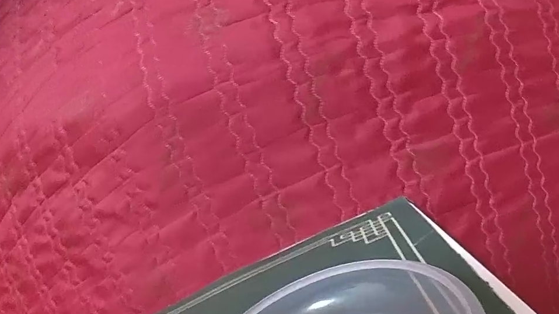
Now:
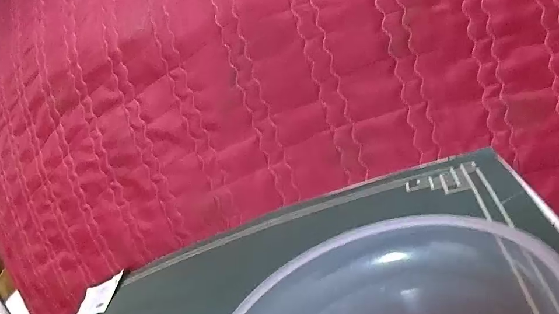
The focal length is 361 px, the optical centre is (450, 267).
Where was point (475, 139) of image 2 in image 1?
[389, 191]
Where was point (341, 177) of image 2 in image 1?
[273, 242]
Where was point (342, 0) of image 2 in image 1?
[259, 76]
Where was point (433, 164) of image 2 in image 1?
[354, 220]
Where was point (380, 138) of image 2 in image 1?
[303, 202]
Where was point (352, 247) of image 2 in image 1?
[288, 300]
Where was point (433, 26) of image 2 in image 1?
[340, 92]
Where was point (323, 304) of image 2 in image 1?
out of view
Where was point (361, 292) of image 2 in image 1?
out of view
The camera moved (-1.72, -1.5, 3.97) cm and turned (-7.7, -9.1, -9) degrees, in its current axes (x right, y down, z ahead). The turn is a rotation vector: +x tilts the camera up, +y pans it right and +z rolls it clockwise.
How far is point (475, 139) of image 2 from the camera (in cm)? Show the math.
In image 1: (389, 191)
Lens distortion: too large to triangulate
Depth by eye ≈ 45.0 cm
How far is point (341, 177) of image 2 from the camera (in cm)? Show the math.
In image 1: (273, 242)
Lens distortion: too large to triangulate
Depth by eye ≈ 45.1 cm
